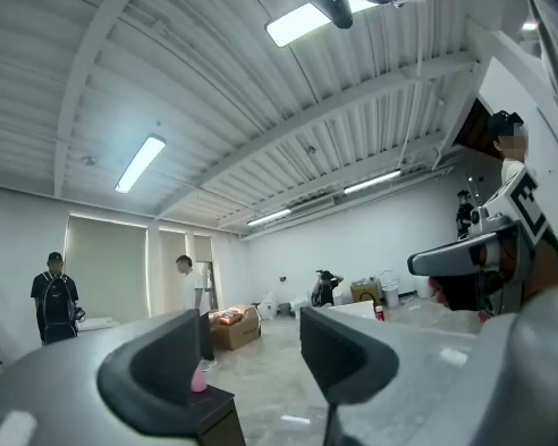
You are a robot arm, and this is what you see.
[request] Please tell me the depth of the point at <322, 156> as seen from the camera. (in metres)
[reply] approximately 2.69 meters
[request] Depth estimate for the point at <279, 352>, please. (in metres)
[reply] approximately 2.28 meters
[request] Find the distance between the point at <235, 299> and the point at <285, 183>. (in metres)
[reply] approximately 3.46 meters
